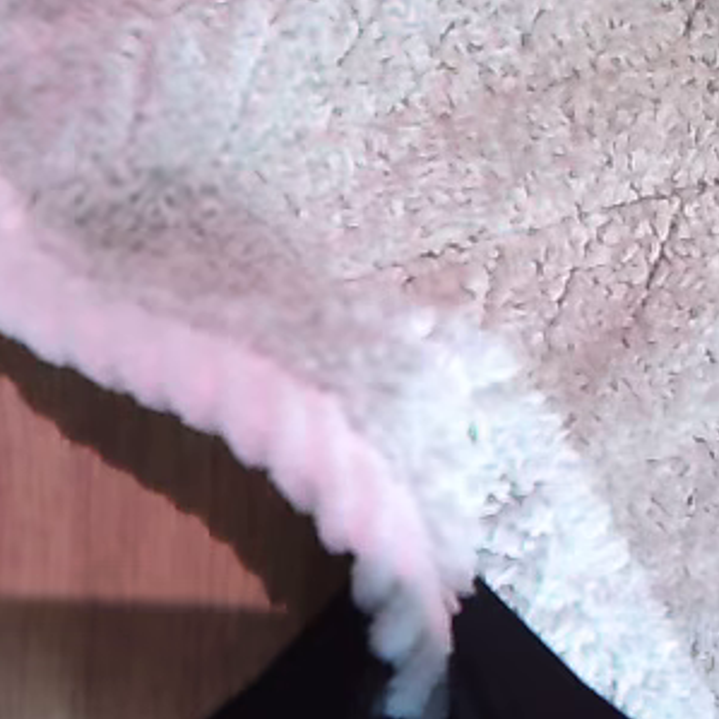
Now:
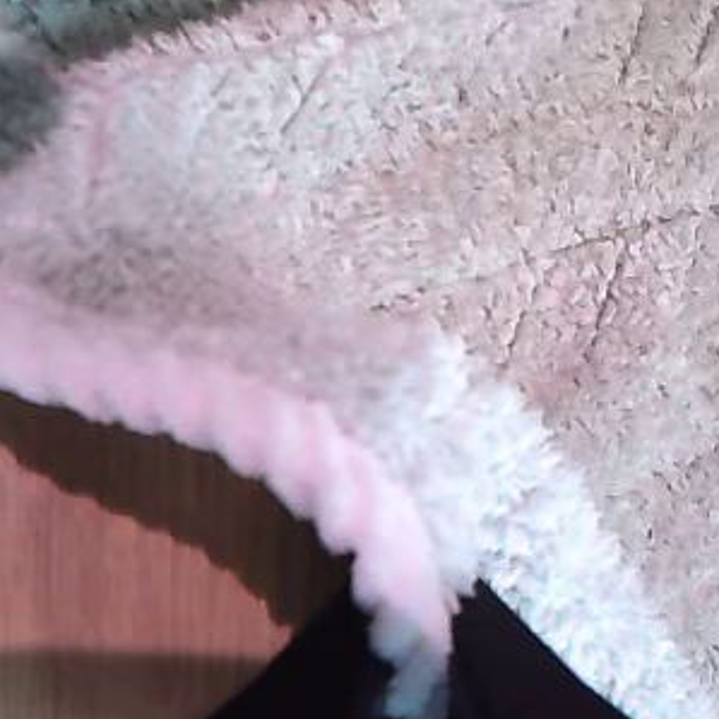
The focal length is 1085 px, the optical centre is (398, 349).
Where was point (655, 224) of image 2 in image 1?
[711, 186]
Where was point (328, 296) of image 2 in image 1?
[375, 241]
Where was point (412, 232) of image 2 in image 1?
[466, 178]
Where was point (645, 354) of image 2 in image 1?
[695, 318]
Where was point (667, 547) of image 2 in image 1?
[706, 514]
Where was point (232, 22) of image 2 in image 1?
out of view
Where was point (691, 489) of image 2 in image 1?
out of view
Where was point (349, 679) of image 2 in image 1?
on the gripper
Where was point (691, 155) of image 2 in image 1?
out of view
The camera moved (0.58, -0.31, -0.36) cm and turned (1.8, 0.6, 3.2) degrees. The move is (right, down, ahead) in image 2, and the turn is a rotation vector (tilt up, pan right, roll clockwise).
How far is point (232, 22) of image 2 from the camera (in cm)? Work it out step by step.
Same point in image 1: out of view, so can't triangulate
Estimated depth ≈ 15.7 cm
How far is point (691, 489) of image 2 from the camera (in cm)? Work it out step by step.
Same point in image 1: out of view, so can't triangulate
Estimated depth ≈ 18.0 cm
